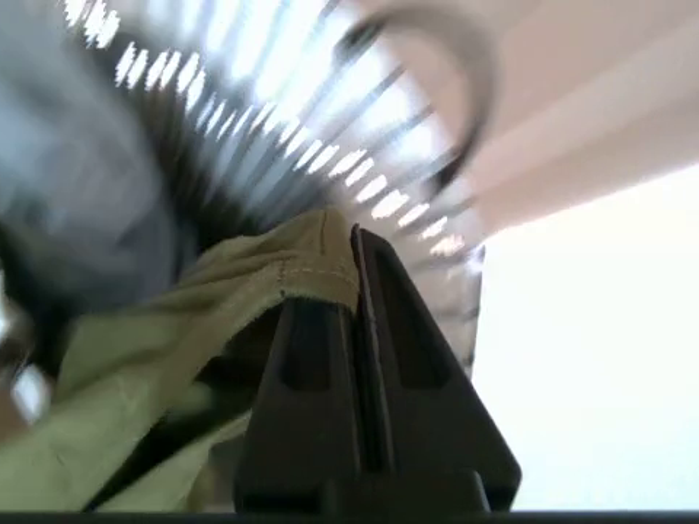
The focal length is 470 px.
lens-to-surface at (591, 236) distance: 81.8 centimetres
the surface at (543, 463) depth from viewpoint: 72.1 centimetres
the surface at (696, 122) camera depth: 69.2 centimetres
